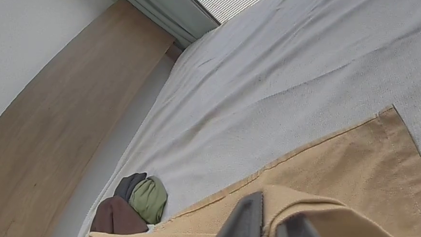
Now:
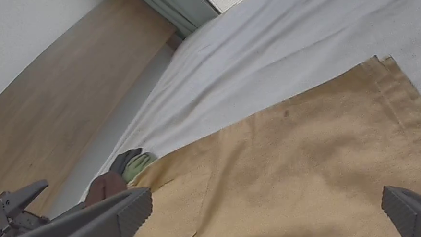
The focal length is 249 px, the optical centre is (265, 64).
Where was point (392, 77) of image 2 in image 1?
[393, 128]
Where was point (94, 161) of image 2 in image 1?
[97, 179]
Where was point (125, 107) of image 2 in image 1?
[126, 122]
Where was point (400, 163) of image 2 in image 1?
[397, 223]
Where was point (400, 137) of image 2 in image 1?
[399, 196]
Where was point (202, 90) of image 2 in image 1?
[204, 113]
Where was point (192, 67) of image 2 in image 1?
[192, 84]
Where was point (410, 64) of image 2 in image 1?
[411, 115]
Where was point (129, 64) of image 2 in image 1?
[129, 78]
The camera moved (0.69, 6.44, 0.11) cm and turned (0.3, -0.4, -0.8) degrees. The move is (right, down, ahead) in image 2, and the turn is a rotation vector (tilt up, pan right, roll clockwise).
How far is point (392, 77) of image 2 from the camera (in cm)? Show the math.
Match in image 1: (393, 128)
Lens distortion: too large to triangulate
Depth ≈ 25.7 cm
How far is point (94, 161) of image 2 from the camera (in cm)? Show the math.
Match in image 1: (97, 179)
Lens distortion: too large to triangulate
Depth ≈ 83.1 cm
